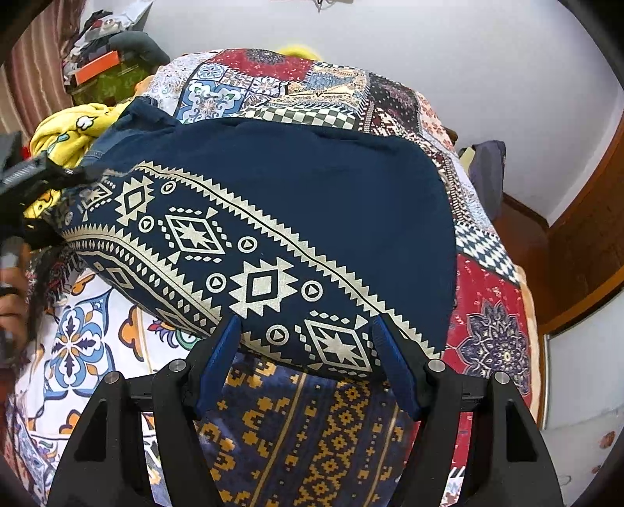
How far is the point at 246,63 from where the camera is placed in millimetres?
428

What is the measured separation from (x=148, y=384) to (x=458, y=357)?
0.207 m

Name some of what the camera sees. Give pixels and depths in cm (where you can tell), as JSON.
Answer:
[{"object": "large navy garment", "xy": [312, 203]}, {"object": "yellow blanket", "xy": [74, 129]}, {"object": "patterned bedspread", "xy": [487, 296], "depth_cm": 19.3}]

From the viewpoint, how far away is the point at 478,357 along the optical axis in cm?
15.5

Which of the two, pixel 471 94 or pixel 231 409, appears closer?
pixel 231 409

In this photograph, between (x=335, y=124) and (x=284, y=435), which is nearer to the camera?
(x=284, y=435)

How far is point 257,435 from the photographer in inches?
4.38

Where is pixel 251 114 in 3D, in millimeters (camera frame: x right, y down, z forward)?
(-86, -235, 335)

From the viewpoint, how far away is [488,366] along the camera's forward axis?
14.8 cm

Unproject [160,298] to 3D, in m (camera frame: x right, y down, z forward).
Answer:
(-0.086, 0.024, 0.124)

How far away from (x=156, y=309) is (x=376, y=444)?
170 mm

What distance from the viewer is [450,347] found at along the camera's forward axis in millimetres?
161

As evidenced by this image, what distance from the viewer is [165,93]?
355 millimetres

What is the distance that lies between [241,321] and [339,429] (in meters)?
0.096

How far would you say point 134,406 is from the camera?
0.182ft

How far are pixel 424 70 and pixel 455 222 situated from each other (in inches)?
44.46

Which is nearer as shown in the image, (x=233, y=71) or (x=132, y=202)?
(x=132, y=202)

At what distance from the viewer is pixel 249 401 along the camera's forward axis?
0.123 m
